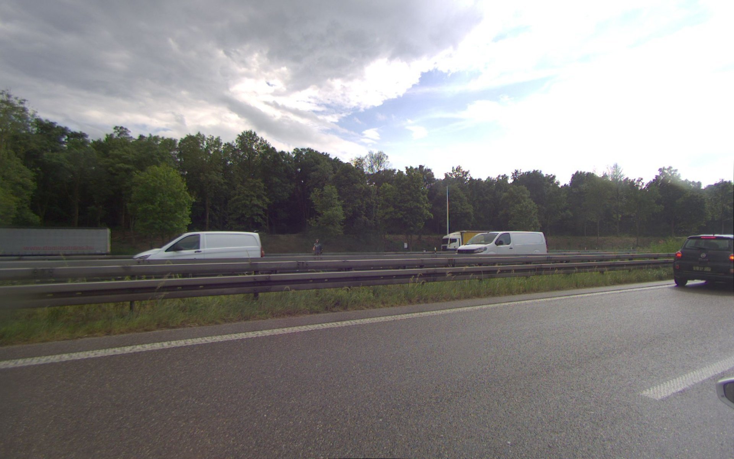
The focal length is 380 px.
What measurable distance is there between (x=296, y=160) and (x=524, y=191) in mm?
45577

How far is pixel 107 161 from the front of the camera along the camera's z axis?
52953mm

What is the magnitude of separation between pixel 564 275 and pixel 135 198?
3469 centimetres

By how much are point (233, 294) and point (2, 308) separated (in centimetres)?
334

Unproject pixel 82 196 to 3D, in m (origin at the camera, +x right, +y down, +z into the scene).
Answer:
(-59.95, -7.29, 78.60)

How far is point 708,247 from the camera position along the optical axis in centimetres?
1124

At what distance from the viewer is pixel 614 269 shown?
42.4 feet

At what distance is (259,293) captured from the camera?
7237mm

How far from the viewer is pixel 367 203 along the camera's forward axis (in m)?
61.2

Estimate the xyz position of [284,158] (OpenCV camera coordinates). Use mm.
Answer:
(-15854, -13188, 69827)

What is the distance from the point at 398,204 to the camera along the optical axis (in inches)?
1733

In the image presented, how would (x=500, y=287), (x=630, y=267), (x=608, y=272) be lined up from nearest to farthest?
(x=500, y=287), (x=608, y=272), (x=630, y=267)

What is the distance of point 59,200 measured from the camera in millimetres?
73790

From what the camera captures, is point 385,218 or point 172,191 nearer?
point 172,191

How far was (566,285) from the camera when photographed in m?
10.9

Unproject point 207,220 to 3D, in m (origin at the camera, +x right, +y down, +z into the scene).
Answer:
(-32.01, -2.23, 74.06)

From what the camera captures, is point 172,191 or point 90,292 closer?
point 90,292

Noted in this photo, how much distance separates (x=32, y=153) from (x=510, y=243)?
69126 mm

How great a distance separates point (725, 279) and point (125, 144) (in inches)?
2520

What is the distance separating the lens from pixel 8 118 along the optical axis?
28869 millimetres

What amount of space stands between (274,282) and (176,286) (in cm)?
209

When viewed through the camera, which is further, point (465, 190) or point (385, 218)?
point (465, 190)

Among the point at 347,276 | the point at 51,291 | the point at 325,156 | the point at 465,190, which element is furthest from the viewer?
the point at 465,190
